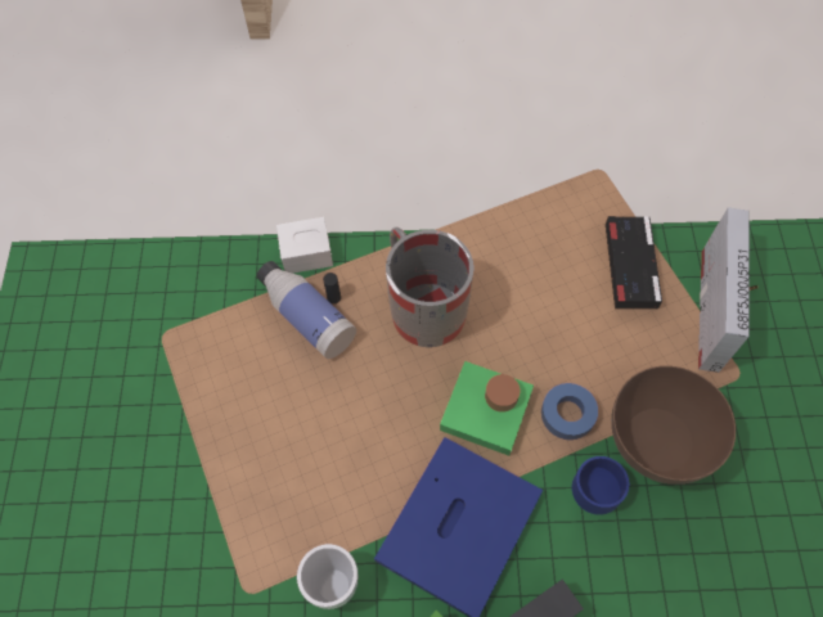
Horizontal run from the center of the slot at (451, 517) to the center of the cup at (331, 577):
14.3 cm
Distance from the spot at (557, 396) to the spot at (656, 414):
11.6 cm
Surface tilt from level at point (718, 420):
72 deg
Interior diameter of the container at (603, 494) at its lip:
5.1 cm
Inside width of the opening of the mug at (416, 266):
8.9 cm
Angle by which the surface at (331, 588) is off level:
0 deg
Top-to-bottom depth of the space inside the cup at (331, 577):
6.6 cm
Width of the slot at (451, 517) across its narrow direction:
1.5 cm
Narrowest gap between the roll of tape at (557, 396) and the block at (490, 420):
1.7 cm
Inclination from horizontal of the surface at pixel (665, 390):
61 deg
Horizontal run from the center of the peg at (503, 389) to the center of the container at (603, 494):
14.6 cm
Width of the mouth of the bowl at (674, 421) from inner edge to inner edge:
12.6 cm
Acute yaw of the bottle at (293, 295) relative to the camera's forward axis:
43 deg
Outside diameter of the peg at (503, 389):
3.8 cm
